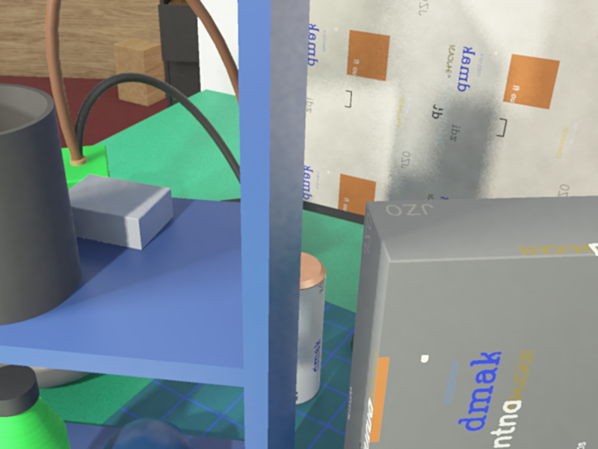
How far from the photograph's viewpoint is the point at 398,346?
1.051ft

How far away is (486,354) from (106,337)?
0.183 metres

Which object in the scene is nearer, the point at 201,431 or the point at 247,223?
the point at 247,223

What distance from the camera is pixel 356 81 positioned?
61.8 centimetres

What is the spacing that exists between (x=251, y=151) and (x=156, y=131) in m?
0.914

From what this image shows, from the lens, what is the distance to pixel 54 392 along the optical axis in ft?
2.028

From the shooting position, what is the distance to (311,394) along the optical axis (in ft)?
2.000

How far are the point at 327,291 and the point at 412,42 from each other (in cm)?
29.9

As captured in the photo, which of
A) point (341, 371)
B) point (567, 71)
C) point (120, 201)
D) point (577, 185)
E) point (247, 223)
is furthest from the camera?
point (341, 371)

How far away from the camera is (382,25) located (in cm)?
58.5

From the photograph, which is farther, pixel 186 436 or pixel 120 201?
pixel 186 436

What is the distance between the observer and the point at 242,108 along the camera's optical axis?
248mm

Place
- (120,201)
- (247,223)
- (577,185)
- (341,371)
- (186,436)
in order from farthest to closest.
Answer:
1. (341,371)
2. (577,185)
3. (186,436)
4. (120,201)
5. (247,223)

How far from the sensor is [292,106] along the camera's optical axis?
0.328 m

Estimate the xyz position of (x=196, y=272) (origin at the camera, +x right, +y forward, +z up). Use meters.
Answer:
(-0.057, 0.377, -0.026)

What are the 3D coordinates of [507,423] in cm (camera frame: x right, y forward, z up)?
(10.9, 35.5, -10.3)

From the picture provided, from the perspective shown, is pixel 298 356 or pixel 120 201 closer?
pixel 120 201

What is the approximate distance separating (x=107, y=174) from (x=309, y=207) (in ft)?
0.687

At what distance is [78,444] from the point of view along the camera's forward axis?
1.811 feet

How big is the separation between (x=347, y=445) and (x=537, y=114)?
0.315 meters

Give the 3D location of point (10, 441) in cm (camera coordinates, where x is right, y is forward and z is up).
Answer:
(-16.6, 39.3, -12.5)

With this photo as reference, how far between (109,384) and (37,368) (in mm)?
71

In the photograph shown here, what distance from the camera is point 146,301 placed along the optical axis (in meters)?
0.353
